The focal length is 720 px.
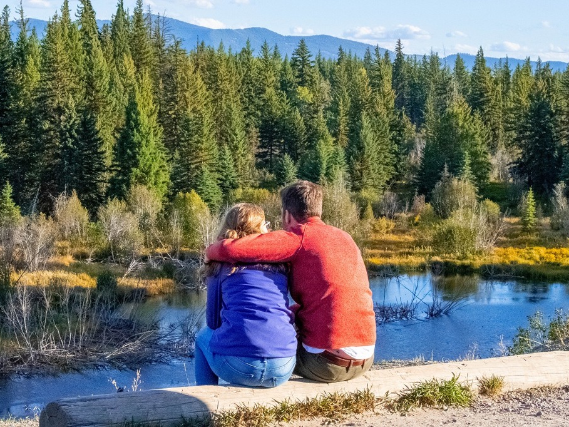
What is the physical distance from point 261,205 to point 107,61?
27725mm

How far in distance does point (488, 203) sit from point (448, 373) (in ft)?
128

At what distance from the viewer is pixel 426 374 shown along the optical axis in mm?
5707

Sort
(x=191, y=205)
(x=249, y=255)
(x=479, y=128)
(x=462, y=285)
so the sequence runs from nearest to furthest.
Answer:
(x=249, y=255)
(x=462, y=285)
(x=191, y=205)
(x=479, y=128)

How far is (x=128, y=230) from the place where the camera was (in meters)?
34.4

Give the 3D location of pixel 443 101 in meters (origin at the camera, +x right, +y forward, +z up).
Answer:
(15.68, 71.02, 11.08)

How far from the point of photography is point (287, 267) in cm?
486

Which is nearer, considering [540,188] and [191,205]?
[191,205]

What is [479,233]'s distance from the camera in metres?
36.8

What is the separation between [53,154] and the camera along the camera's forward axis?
4497cm

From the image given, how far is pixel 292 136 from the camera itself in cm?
5756

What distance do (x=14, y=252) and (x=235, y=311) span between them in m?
26.3

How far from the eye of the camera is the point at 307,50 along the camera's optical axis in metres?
73.0

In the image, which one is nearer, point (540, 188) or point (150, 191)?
point (150, 191)

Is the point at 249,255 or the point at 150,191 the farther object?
the point at 150,191

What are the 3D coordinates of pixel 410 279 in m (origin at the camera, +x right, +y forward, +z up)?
(5.72, 32.60, -2.99)

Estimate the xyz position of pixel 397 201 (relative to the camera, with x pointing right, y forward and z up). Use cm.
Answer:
(772, 4911, 83)

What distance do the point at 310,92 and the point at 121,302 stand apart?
146 ft

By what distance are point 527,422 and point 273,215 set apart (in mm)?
30841

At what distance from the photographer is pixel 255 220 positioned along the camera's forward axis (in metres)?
4.81

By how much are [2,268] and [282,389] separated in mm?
23201

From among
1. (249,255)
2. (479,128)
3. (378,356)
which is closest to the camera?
(249,255)

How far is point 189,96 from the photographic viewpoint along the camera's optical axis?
53.9 metres
